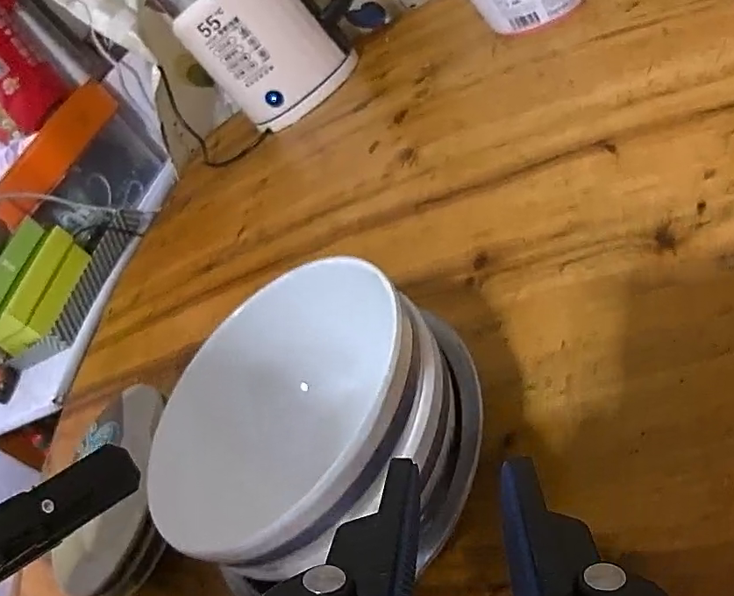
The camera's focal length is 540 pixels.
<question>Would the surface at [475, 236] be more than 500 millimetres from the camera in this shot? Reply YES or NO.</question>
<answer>NO</answer>
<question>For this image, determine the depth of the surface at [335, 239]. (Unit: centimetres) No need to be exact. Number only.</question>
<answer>36</answer>
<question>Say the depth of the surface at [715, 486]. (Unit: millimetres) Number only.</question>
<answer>133</answer>
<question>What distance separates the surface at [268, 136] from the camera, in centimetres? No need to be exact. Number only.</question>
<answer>60</answer>
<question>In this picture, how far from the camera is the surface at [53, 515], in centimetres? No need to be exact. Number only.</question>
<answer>16</answer>
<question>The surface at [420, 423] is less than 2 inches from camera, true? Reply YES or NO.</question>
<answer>NO</answer>
